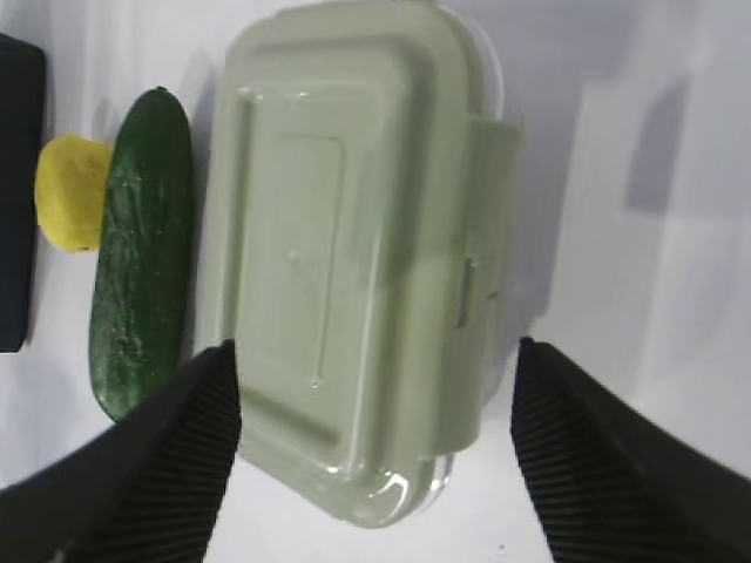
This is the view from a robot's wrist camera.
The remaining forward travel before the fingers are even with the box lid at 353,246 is 1.6 in.
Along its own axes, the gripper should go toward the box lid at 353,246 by 0.2 in left and 0.5 in up.
